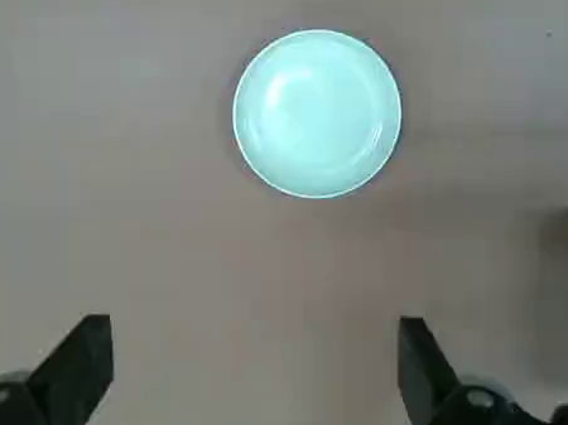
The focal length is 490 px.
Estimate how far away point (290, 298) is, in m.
0.642
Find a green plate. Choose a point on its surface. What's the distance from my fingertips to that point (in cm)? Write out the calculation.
Where the fingertips would meet: at (257, 324), depth ~ 15.6 cm
Green plate: at (316, 98), depth ~ 59.4 cm
Ahead = object depth - fingertip depth = 59.4 - 15.6 = 43.8 cm
Right of the fingertips ~ 4.8 cm
Down from the fingertips ~ -13.2 cm
Straight-line distance = sqrt(ahead**2 + right**2 + down**2) = sqrt(43.8**2 + 4.8**2 + (-13.2)**2) = 46.0 cm
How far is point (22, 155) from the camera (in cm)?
62.1
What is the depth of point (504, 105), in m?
0.599
